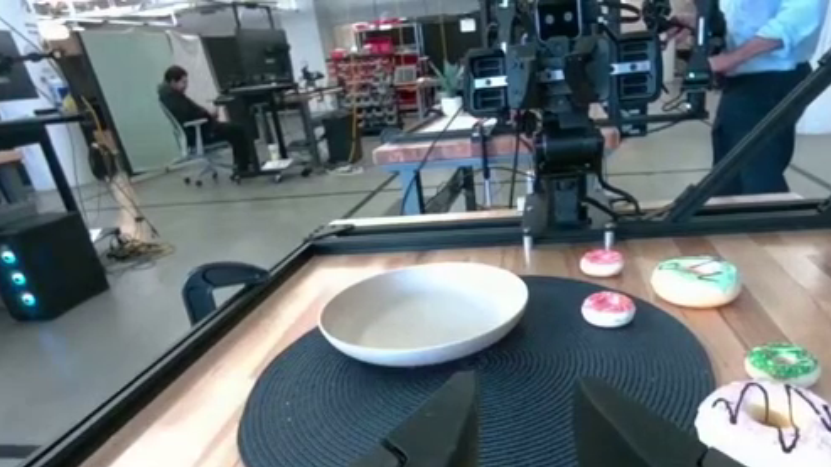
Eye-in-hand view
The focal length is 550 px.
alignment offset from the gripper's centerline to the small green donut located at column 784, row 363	right by 20.8 cm, down by 11.8 cm
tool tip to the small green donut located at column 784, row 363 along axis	26.7 cm
